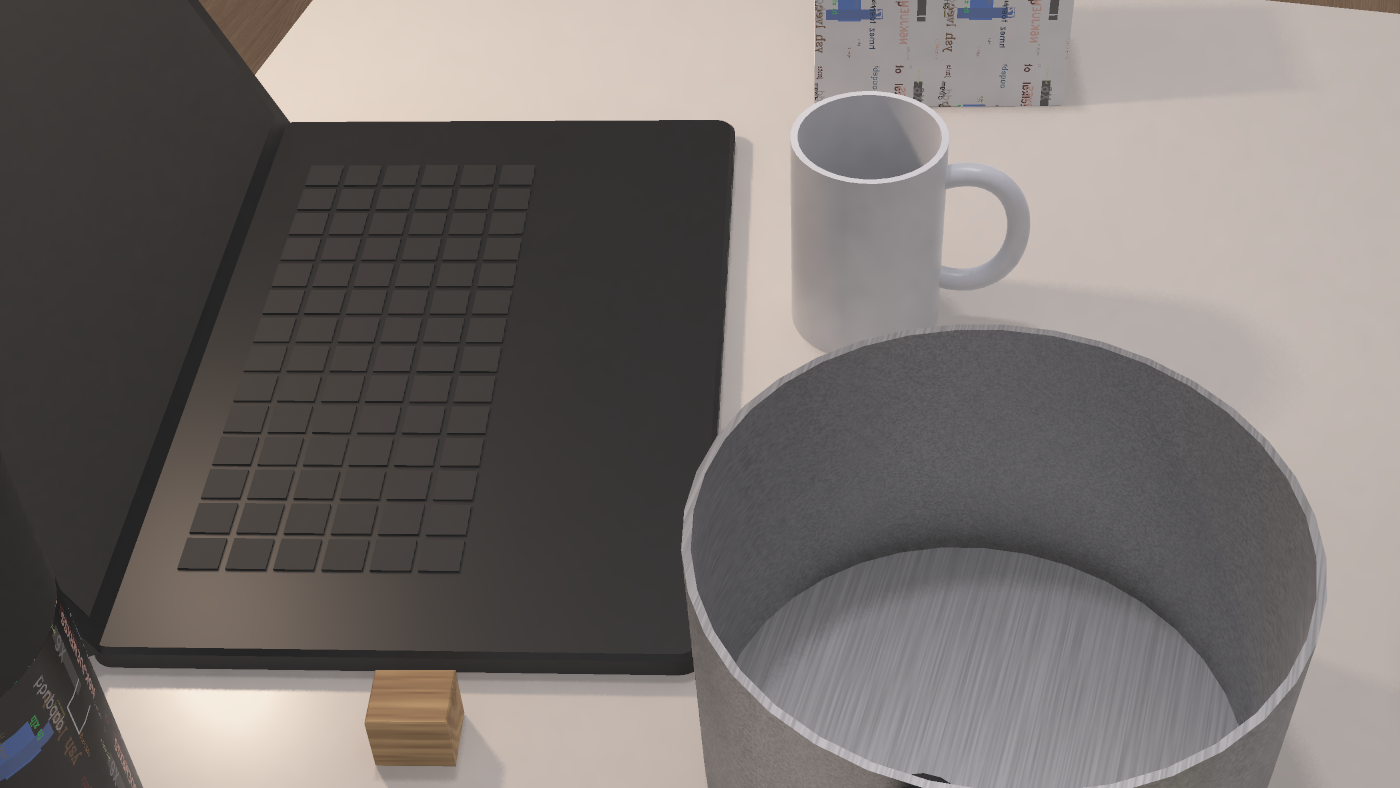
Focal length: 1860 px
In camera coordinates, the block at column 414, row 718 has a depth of 65.4 cm.
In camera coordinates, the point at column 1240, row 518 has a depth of 63.5 cm.
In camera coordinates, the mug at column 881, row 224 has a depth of 76.6 cm.
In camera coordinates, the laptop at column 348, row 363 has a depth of 81.1 cm.
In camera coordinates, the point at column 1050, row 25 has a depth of 91.9 cm.
